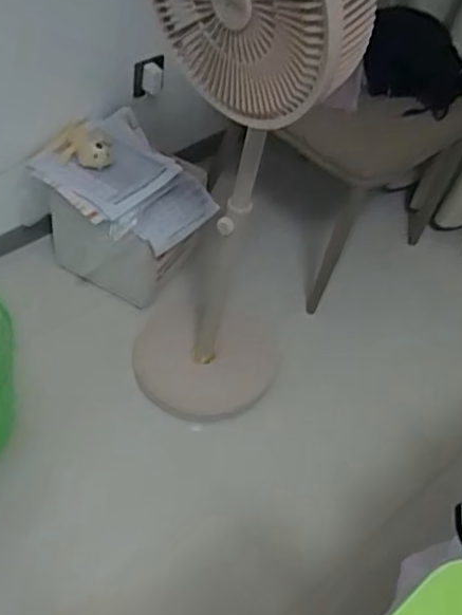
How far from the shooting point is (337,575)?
1276mm

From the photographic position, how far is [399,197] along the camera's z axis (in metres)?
1.955

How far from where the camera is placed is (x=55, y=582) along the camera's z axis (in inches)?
52.68

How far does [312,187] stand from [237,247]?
0.261 m

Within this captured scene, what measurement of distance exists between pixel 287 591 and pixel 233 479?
24.2 centimetres

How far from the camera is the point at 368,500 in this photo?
1.300m

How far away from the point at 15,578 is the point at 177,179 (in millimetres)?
917

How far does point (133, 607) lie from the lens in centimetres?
131.7

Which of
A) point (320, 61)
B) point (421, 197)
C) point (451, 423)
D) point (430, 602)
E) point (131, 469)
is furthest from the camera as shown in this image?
point (421, 197)

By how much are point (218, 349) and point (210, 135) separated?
2.164 feet

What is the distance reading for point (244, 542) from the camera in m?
1.337

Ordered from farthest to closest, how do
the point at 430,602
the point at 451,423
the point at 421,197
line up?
the point at 421,197, the point at 451,423, the point at 430,602

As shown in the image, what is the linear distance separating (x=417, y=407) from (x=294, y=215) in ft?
1.903

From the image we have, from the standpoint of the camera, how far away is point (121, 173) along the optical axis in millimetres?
1385

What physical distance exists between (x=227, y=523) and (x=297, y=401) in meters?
0.293

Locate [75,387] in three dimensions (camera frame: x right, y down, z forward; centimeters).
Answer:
(-35.6, 18.3, 148.0)

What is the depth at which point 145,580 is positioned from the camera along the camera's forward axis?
52.76 inches

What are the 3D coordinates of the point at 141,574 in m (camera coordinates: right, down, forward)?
(-0.188, 0.561, 1.345)

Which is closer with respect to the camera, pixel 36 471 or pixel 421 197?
pixel 36 471

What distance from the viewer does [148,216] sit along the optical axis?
1.408 m

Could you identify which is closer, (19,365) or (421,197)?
(19,365)

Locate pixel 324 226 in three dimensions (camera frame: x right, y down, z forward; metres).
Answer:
(0.225, -0.196, 1.676)

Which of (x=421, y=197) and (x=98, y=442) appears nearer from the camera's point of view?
(x=98, y=442)
